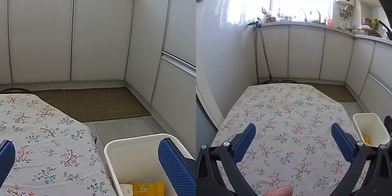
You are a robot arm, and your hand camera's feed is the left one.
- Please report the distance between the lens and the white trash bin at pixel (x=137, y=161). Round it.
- 0.50 metres from the camera.
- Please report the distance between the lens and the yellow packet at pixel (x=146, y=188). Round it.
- 0.51 metres from the camera.
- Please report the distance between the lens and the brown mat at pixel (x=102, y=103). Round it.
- 1.16 metres from the camera.
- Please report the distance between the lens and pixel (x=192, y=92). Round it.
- 0.68 metres from the camera.
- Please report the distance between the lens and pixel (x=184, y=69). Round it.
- 0.72 metres from the camera.
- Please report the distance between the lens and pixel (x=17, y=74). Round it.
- 1.10 metres from the camera.
